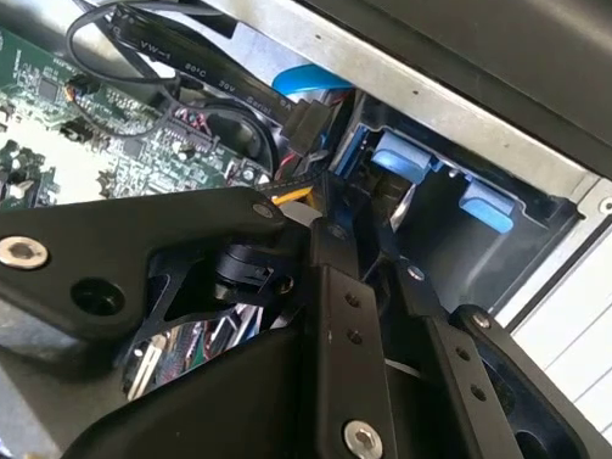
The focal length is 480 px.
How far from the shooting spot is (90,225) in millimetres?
81

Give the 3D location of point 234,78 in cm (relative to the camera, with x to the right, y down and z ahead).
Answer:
(-1.8, -3.7, 12.0)

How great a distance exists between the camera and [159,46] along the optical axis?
0.11m

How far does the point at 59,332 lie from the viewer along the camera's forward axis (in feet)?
0.21

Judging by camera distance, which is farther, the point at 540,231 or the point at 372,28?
the point at 540,231

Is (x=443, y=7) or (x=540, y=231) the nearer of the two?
(x=443, y=7)

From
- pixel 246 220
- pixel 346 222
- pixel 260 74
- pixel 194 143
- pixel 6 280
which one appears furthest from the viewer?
pixel 194 143

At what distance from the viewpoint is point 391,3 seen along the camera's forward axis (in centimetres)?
11.3

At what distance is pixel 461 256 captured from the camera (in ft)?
0.66

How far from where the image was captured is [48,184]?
0.33m

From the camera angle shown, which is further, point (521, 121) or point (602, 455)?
point (521, 121)

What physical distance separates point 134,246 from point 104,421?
1.19 inches

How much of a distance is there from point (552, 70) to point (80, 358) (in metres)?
0.12

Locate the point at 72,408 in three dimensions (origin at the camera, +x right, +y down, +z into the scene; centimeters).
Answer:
(-3.1, 2.3, 6.4)

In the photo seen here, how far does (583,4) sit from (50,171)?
12.35 inches

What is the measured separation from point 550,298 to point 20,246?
34.3cm

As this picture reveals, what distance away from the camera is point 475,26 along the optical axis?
0.369 feet

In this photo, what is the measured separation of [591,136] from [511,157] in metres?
0.02

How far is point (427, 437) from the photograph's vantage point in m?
0.08

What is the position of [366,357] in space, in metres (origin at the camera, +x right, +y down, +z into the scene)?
(0.010, 0.021, 0.079)

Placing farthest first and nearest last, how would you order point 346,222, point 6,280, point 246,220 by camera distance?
point 346,222
point 246,220
point 6,280

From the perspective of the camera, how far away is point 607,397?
35.9cm
